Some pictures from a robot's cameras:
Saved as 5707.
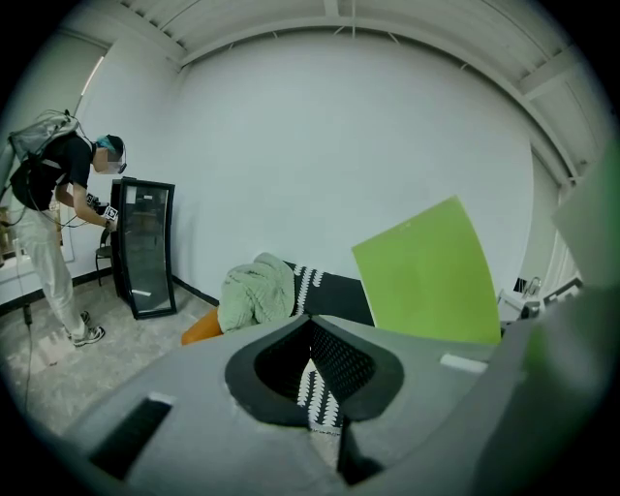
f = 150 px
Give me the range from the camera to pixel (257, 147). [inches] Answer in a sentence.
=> Judging by eye, pixel (257, 147) is 34.4 inches from the camera.
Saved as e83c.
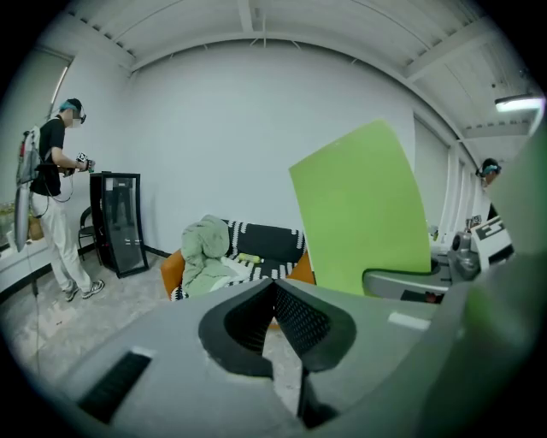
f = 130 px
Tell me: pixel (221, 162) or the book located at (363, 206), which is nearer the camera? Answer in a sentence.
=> Of the book located at (363, 206) and pixel (221, 162), the one nearer the lens is the book located at (363, 206).
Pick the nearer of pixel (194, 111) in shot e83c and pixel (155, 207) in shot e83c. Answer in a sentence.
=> Depth-wise, of pixel (194, 111) in shot e83c and pixel (155, 207) in shot e83c, the nearer is pixel (194, 111) in shot e83c.
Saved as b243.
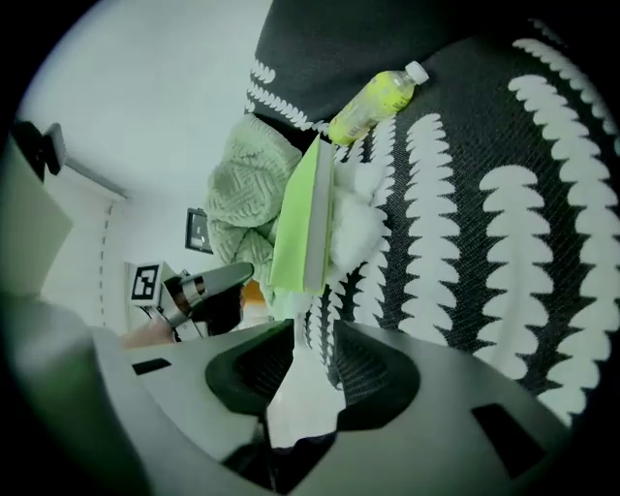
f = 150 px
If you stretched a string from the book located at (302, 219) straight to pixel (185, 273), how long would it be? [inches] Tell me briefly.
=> Straight-line distance, the book located at (302, 219) to pixel (185, 273): 8.8 inches.
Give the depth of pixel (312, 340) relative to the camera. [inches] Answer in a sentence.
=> The range from the camera to pixel (312, 340) is 9.9 inches.
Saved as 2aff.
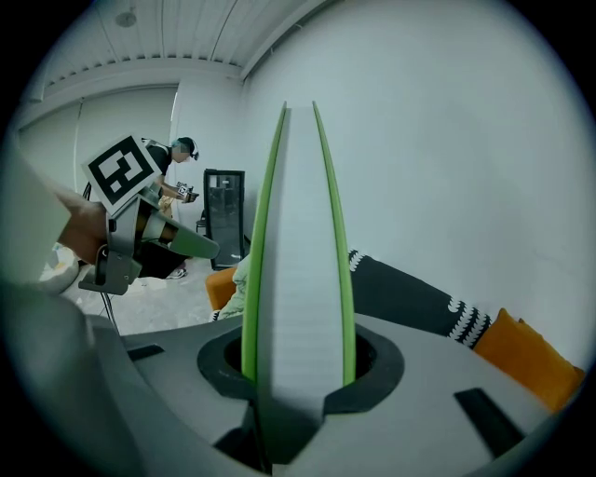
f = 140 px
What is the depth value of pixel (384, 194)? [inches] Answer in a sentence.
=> The distance from the camera to pixel (384, 194) is 21.5 inches.
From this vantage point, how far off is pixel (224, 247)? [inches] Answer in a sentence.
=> The camera sees pixel (224, 247) at a depth of 53.8 inches.
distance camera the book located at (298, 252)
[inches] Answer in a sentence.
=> The book located at (298, 252) lies at roughly 3.0 inches from the camera.
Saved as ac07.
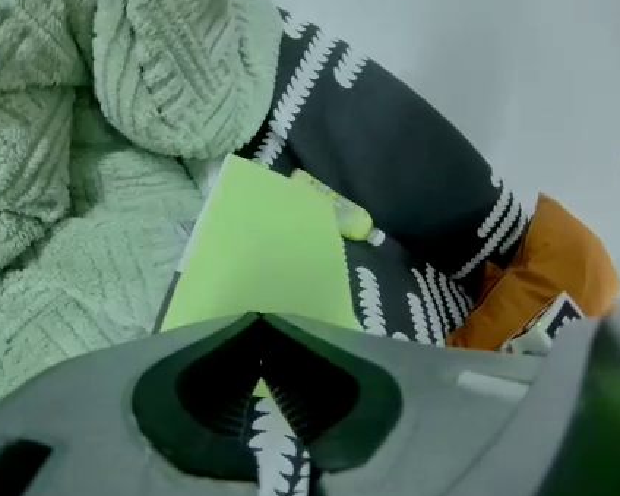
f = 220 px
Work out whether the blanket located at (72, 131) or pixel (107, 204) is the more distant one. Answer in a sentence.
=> Out of the blanket located at (72, 131) and pixel (107, 204), the one further from the camera is pixel (107, 204).
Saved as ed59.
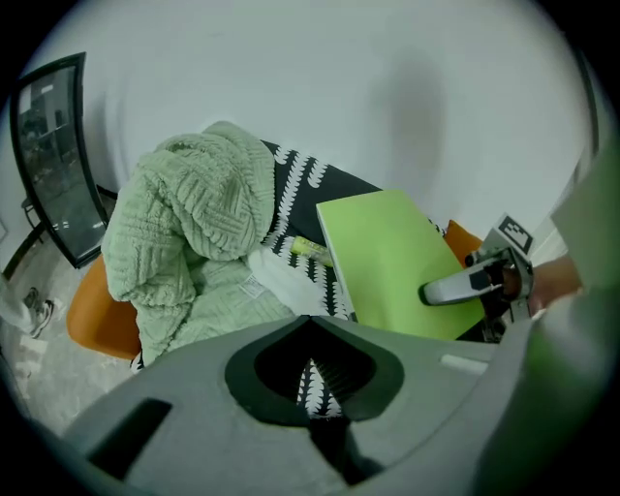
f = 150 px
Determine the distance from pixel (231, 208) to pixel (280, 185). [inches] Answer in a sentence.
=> Measured in 3D, the distance from pixel (231, 208) to pixel (280, 185) is 9.6 inches.
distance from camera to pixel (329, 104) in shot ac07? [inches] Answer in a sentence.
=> The picture puts pixel (329, 104) in shot ac07 at a depth of 14.4 inches.
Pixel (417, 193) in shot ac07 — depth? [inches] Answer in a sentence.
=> Pixel (417, 193) in shot ac07 appears at a camera distance of 19.0 inches.
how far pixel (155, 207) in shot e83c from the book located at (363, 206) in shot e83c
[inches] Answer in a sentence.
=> Taking depth into account, pixel (155, 207) in shot e83c and the book located at (363, 206) in shot e83c are 72.5 inches apart.
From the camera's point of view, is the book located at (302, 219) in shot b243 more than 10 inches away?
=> no
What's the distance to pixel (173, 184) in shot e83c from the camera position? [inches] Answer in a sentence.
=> The z-distance from the camera to pixel (173, 184) in shot e83c is 44.8 inches.
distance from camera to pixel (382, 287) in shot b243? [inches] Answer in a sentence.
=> Judging by eye, pixel (382, 287) in shot b243 is 5.5 inches from the camera.
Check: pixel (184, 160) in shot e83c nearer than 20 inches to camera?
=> no
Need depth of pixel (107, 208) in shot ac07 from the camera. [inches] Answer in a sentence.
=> Pixel (107, 208) in shot ac07 sits 5.9 inches from the camera.
